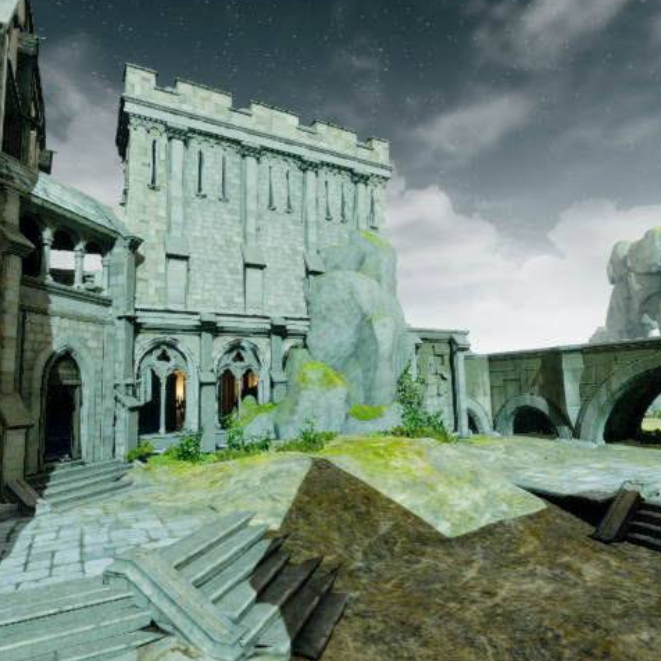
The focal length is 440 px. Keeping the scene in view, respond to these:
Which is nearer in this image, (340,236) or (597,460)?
(597,460)

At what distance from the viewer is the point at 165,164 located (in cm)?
1952

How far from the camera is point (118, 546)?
8912 mm

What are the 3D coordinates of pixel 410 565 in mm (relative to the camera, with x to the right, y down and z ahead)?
(1766, 5235, 9817)

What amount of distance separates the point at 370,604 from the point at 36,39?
24.7 m

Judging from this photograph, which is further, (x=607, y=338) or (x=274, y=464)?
(x=607, y=338)

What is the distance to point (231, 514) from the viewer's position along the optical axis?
10857 millimetres

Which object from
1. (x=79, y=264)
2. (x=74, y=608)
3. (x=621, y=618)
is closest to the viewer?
(x=74, y=608)

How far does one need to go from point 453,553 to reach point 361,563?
2434mm

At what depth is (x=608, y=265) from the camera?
2657 inches

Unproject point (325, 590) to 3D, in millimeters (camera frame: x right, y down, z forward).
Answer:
(-100, 4970, 8397)

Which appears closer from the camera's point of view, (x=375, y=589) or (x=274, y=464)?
(x=375, y=589)

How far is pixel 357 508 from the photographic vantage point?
12013 mm

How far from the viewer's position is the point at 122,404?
16.5 meters

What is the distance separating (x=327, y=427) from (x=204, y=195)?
11760 millimetres

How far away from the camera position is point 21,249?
1291 cm

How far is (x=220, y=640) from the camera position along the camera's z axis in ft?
20.9

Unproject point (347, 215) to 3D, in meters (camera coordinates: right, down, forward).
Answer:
(0.91, -6.16, 24.05)

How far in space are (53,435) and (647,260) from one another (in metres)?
62.0

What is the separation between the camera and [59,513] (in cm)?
1154

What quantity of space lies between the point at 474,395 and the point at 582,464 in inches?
379

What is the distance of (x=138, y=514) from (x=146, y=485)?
12.4 feet

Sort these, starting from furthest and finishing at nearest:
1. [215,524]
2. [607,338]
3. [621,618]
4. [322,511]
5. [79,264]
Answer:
[607,338]
[79,264]
[322,511]
[215,524]
[621,618]
